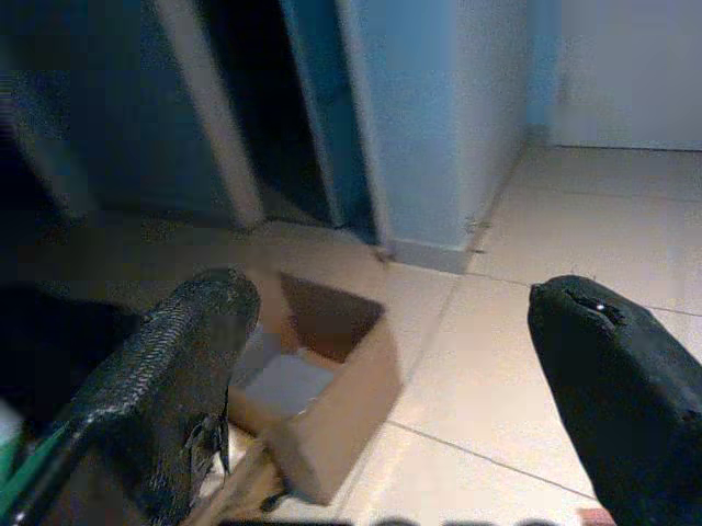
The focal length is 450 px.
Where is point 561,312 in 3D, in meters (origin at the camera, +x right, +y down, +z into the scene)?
(0.039, 0.010, 0.084)

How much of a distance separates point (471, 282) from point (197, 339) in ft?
3.882

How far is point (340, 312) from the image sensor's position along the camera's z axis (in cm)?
93.3

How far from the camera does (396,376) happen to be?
0.943m

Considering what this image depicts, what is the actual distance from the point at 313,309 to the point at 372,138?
1.492ft

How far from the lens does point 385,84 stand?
1.022 m

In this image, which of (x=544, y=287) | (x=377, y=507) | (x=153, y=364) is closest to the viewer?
(x=153, y=364)

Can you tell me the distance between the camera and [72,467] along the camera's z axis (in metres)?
0.066

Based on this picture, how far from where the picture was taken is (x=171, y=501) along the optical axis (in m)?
0.069

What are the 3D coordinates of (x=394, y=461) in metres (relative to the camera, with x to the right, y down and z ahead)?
(0.078, 0.396, 0.883)

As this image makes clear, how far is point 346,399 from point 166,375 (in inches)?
30.63

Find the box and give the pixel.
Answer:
[330,373]

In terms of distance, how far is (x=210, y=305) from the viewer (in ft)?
0.259

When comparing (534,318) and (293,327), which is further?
(293,327)

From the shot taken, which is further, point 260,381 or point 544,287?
point 260,381

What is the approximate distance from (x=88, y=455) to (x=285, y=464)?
819mm

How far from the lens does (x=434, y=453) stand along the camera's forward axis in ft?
2.892

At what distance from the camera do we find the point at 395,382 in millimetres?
947
